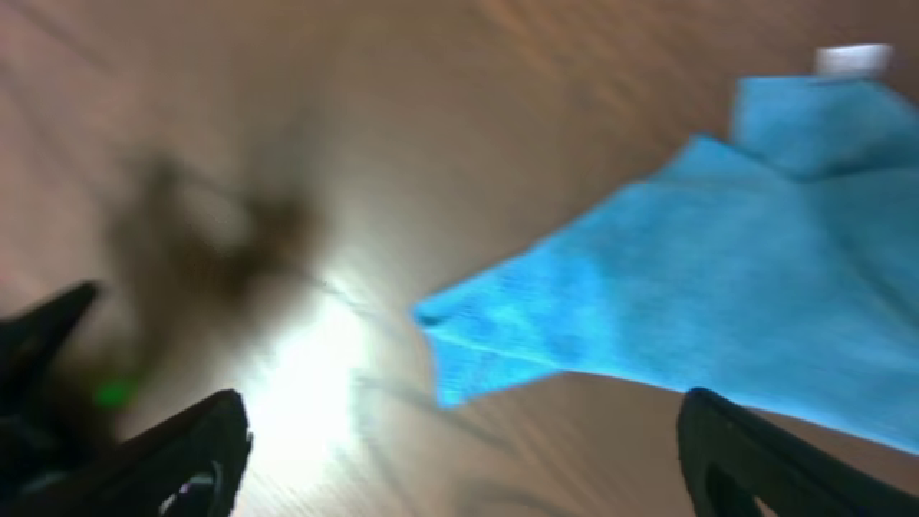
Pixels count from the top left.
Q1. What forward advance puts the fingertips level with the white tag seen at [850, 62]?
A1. 0.206 m

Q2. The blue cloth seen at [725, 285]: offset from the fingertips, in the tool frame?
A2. Right 0.153 m, down 0.053 m and forward 0.163 m

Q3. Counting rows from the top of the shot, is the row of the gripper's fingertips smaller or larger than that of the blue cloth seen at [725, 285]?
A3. Larger

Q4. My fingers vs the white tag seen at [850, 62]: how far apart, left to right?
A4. Right 0.216 m

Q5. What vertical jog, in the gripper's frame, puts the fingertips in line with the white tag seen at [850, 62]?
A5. Up 0.063 m

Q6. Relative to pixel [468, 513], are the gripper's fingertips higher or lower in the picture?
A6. Higher

